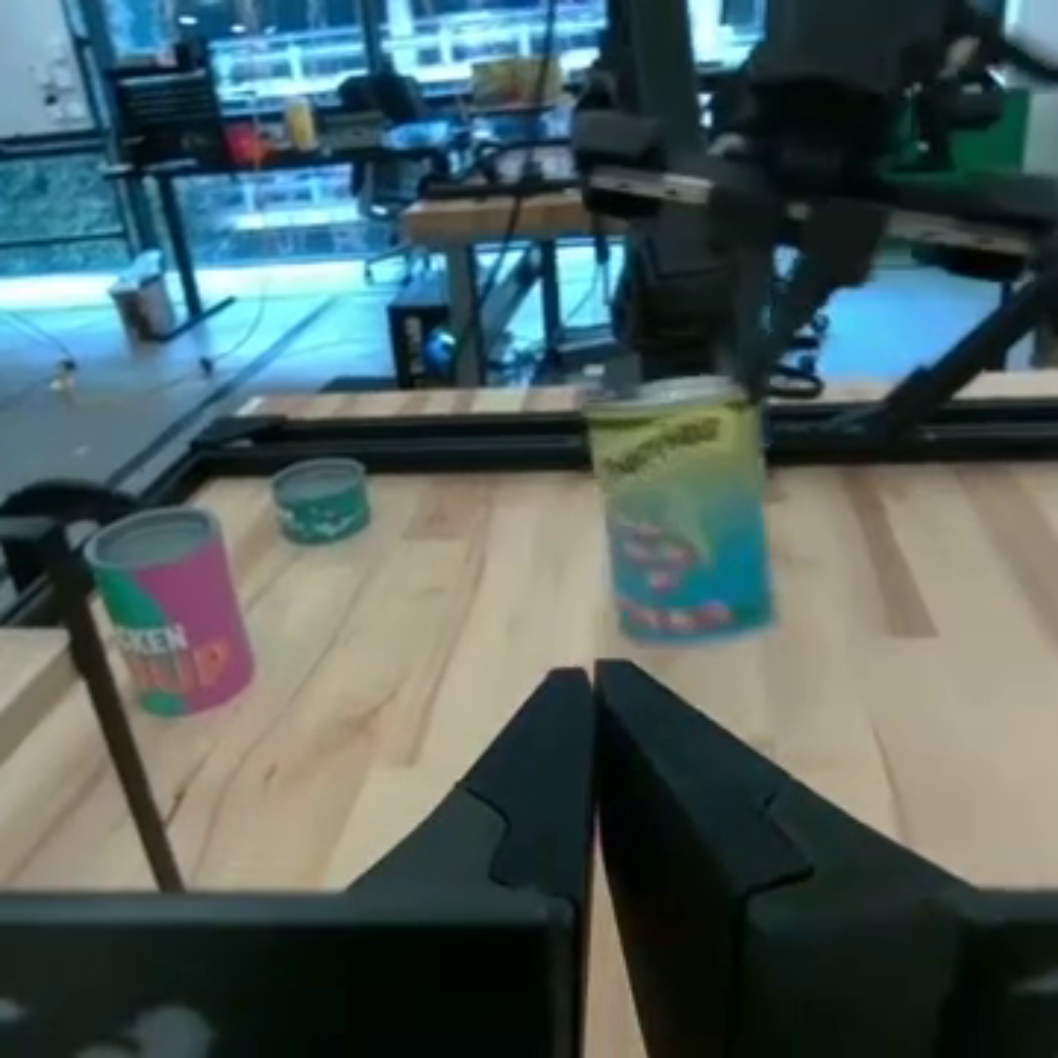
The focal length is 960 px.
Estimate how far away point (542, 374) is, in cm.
282.0
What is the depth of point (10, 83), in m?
4.368
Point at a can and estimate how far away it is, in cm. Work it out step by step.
Pixel: (157, 553)
Endpoints: (143, 512), (208, 707)
Apparent span = sqrt((208 - 143)**2 + (707 - 512)**2) = 206 px
Real span ~ 10.3 cm
Depth = focal length * real span / apparent span = 960 * 10.3 / 206 = 48.0 cm
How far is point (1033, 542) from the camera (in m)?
0.550
